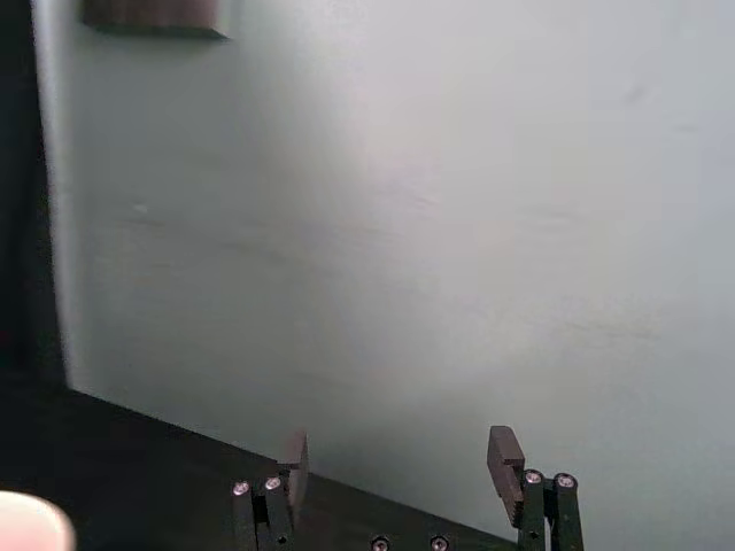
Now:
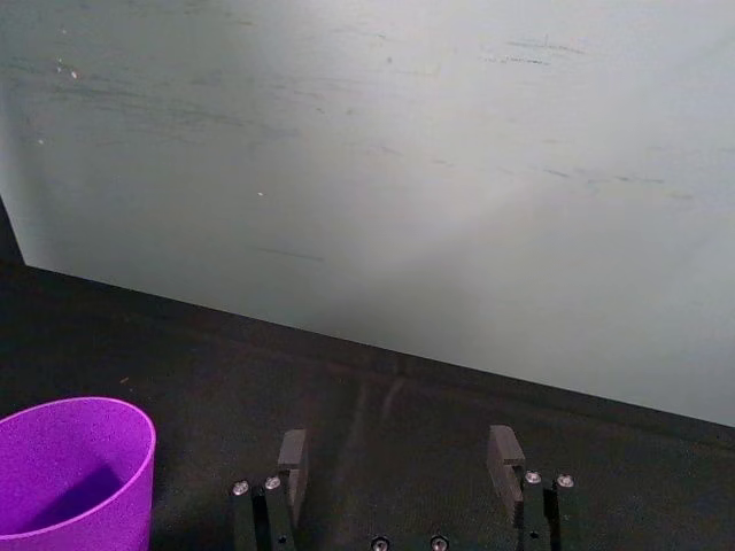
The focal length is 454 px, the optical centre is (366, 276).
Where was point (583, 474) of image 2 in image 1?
out of view
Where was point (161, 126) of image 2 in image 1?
[211, 256]
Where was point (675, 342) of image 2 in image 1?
[705, 501]
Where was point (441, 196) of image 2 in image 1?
[465, 339]
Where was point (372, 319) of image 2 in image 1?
[393, 450]
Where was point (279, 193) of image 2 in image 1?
[313, 323]
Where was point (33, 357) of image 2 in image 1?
[86, 503]
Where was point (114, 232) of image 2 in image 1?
[154, 345]
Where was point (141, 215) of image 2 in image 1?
[182, 332]
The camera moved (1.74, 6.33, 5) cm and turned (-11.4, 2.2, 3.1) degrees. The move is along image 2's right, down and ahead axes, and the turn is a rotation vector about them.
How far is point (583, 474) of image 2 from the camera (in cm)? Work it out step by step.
In image 1: out of view, so can't triangulate
Estimated depth ≈ 30.0 cm
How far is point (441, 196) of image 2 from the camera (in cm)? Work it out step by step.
In image 1: (465, 339)
Lens distortion: small
Without the rotation = (465, 339) rotated by (11.4, -2.2, -3.1) degrees = (447, 243)
Disparity in y = 243 - 196 = 47 px
Pixels from centre = 243 - 276 = -33 px
Depth = (focal length · move down - pixels from centre · move ahead) / disparity = (454 · 6.33 - (-33) · 5) / 47 = (2873.82 - (-165)) / 47 = 3038.82 / 47 = 64.7 cm
